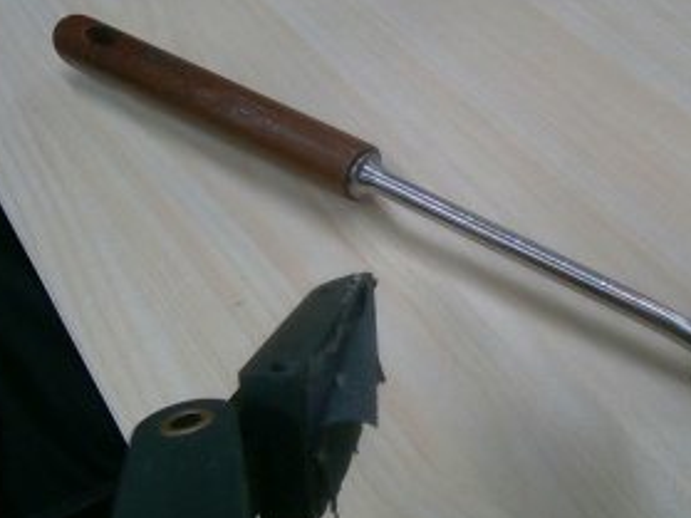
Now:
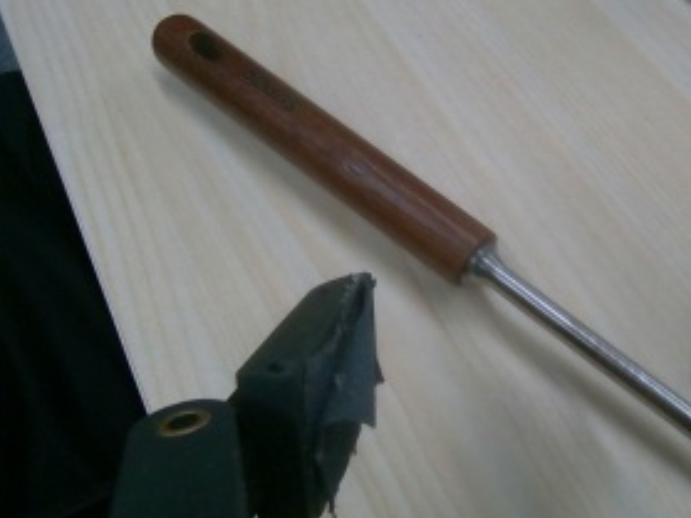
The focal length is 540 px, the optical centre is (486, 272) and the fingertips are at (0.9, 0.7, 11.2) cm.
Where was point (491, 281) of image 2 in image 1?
[375, 186]
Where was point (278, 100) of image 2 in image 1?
[169, 68]
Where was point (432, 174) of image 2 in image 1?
[324, 117]
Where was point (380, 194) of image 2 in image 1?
[267, 129]
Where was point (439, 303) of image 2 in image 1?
[343, 225]
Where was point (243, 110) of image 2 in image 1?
[141, 84]
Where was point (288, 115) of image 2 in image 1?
[180, 79]
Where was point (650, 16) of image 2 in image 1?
out of view
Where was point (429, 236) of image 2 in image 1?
[312, 155]
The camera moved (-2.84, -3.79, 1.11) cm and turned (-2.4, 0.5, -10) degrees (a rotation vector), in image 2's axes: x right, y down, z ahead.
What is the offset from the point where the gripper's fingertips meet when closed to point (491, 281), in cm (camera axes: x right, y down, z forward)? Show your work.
In image 1: (375, 186)
Lens distortion: small
Corrected for the turn = (375, 186) rotated by (2.4, -0.5, 10) degrees = (388, 144)
Parallax in y = 144 − 281 = -137 px
Pixels from centre = 144 − 272 = -128 px
Depth = (focal length × move down − pixels from centre × move ahead) / parallax = (540 × (-3.79) − (-128) × 1.11) / (-137) = (-2046.6 − (-142.08)) / (-137) = -1904.52 / (-137) = 13.9 cm
Right of the camera = (x − centre x) × depth / focal length = (491 − 486) × 13.9 / 540 = 0.1 cm
Down from the camera = (y − centre y) × depth / focal length = (281 − 272) × 13.9 / 540 = 0.2 cm
Offset = (right, down, depth) − fingertips = (0.1, 0.2, 13.9) − (0.9, 0.7, 11.2) = (-0.8, -0.5, 2.7) cm
Would the fingertips close on that exact spot? no
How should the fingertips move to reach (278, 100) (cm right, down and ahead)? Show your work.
In image 1: (169, 68)
Lens distortion: small
Corrected for the turn = (169, 68) rotated by (2.4, -0.5, 10) degrees = (200, -13)
Parallax in y = -13 − 100 = -113 px
Pixels from centre = -13 − 272 = -285 px
Depth = (focal length × move down − pixels from centre × move ahead) / parallax = (540 × (-3.79) − (-285) × 1.11) / (-113) = (-2046.6 − (-316.35)) / (-113) = -1730.25 / (-113) = 15.3 cm
Right of the camera = (x − centre x) × depth / focal length = (278 − 486) × 15.3 / 540 = -5.9 cm
Down from the camera = (y − centre y) × depth / focal length = (100 − 272) × 15.3 / 540 = -4.9 cm
Offset = (right, down, depth) − fingertips = (-5.9, -4.9, 15.3) − (0.9, 0.7, 11.2) = (-6.8, -5.6, 4.1) cm
Would the fingertips close on that exact spot? no
